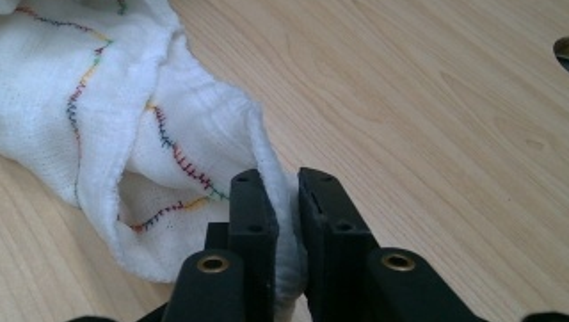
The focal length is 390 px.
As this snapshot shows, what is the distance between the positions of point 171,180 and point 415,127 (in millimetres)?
138

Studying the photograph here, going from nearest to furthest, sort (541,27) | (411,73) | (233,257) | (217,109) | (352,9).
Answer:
1. (233,257)
2. (217,109)
3. (411,73)
4. (352,9)
5. (541,27)

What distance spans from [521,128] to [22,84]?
24.7 centimetres

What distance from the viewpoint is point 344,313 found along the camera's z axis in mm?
77

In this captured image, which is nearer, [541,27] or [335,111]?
[335,111]

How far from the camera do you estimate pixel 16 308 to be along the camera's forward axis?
0.125 metres

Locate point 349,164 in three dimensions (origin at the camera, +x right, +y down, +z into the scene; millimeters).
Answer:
(30, 2, 187)

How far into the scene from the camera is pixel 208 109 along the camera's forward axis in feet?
0.381

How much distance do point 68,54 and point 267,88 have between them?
0.096m

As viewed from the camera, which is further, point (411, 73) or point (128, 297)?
point (411, 73)

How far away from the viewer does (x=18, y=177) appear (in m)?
0.151

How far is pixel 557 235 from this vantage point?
18.7cm

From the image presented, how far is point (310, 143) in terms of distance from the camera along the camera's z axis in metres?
0.190

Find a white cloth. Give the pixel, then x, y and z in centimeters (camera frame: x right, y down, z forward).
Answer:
(50, 111), at (-8.6, -1.9, 13.6)

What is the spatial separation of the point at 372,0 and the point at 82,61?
192mm

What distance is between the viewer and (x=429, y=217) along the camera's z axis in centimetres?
18.0

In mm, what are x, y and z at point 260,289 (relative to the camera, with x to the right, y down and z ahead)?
(-5, 24, 73)

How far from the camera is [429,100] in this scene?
0.222 m
